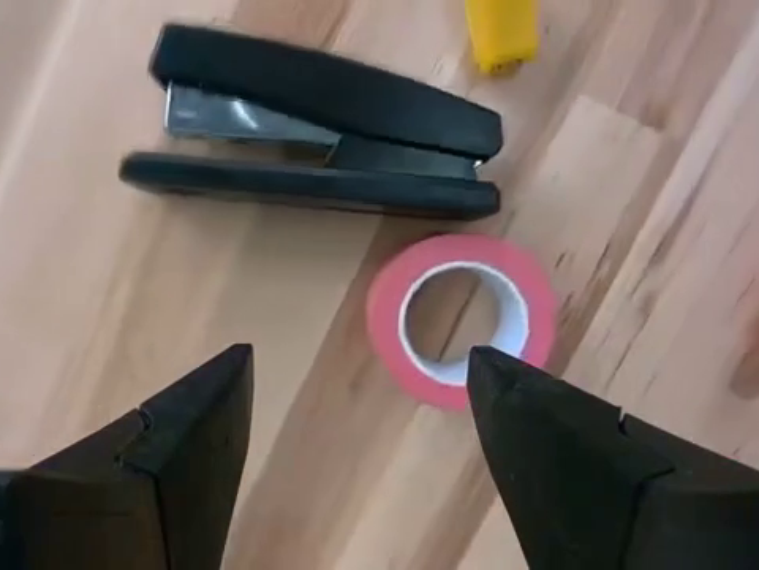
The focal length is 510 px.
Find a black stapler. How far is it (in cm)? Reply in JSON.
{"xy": [258, 89], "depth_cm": 16.0}
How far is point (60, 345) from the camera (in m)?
0.200
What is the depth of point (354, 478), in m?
0.203
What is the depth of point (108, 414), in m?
0.202
